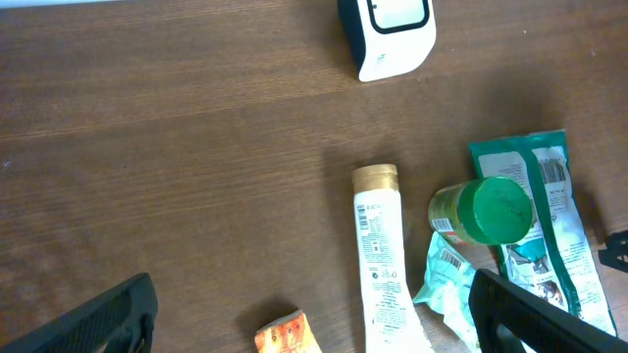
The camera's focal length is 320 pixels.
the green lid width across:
0.07 m
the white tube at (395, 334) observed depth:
0.31 m
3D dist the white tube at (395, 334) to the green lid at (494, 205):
0.16 m
